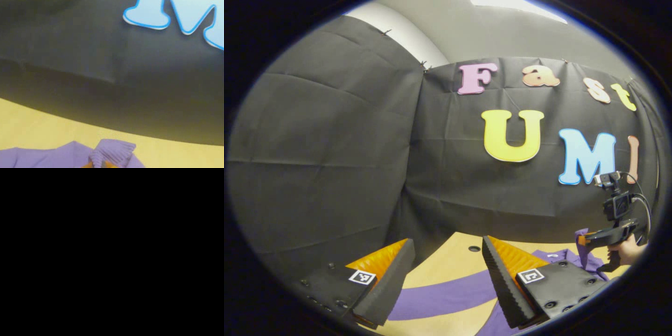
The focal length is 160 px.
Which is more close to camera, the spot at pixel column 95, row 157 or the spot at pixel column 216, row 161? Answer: the spot at pixel column 95, row 157
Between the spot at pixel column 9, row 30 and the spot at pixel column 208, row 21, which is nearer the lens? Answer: the spot at pixel column 208, row 21
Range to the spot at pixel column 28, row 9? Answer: 14.7 in
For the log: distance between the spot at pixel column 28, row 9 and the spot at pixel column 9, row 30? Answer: 3.9 in
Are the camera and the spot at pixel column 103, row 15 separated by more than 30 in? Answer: nope
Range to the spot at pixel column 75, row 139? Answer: 15.3 in
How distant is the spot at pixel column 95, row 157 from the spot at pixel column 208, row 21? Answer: 16.3 in
